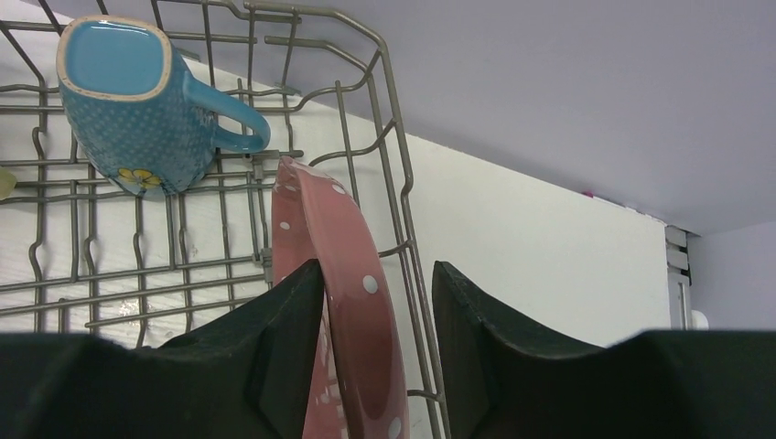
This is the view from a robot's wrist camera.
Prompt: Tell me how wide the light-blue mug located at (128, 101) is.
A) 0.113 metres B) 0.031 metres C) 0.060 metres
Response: A)

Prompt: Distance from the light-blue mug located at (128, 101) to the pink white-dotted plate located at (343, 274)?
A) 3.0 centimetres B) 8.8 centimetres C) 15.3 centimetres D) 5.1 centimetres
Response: C)

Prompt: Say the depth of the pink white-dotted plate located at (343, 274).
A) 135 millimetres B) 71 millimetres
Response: A)

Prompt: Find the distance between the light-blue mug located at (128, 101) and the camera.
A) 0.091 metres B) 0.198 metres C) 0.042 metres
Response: B)

